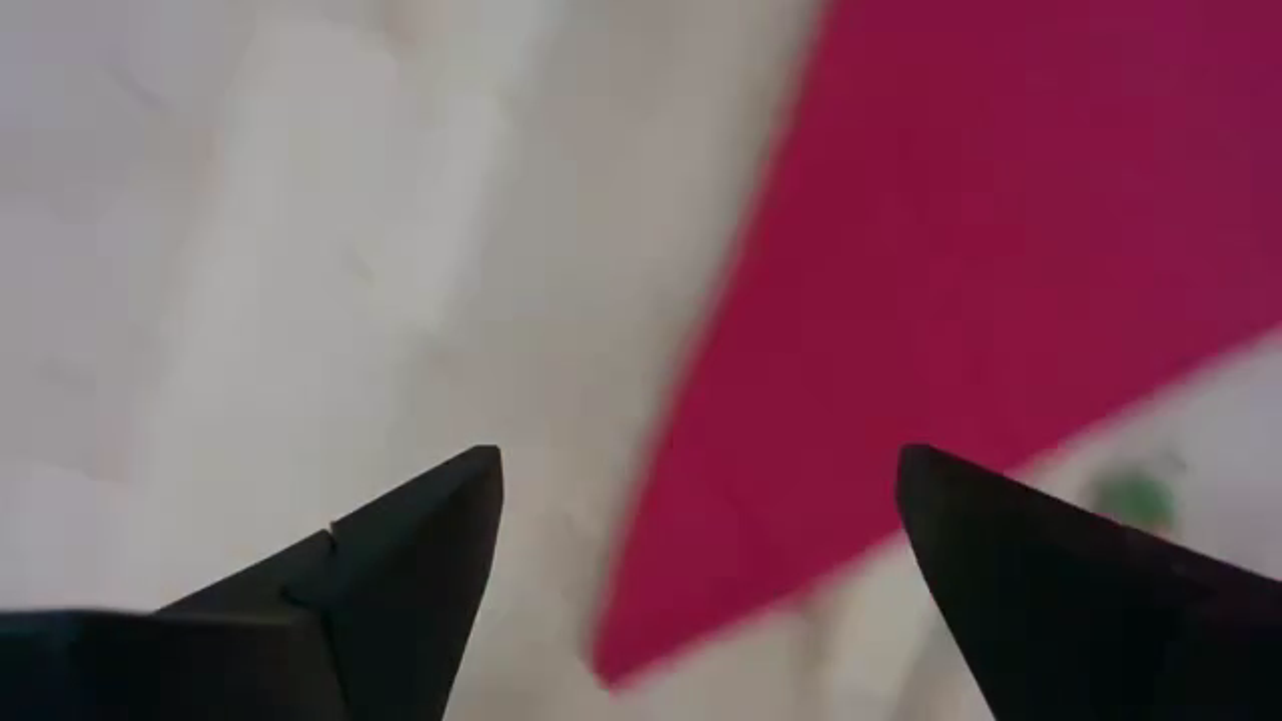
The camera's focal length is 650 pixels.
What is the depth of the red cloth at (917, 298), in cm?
26.6
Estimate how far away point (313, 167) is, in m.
0.243
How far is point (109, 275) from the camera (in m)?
0.241
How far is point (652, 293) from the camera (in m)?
0.257
